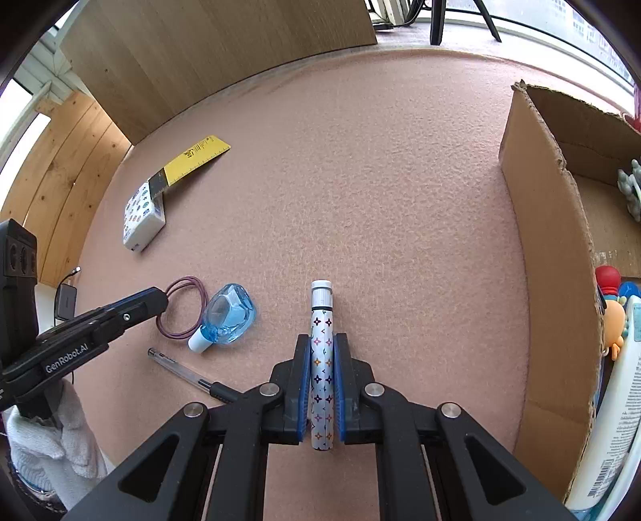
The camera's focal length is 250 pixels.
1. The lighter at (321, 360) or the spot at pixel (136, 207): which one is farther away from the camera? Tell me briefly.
I think the spot at pixel (136, 207).
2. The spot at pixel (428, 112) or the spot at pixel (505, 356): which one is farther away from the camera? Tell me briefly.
I think the spot at pixel (428, 112).
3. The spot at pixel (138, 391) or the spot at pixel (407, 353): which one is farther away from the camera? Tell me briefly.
I think the spot at pixel (138, 391).
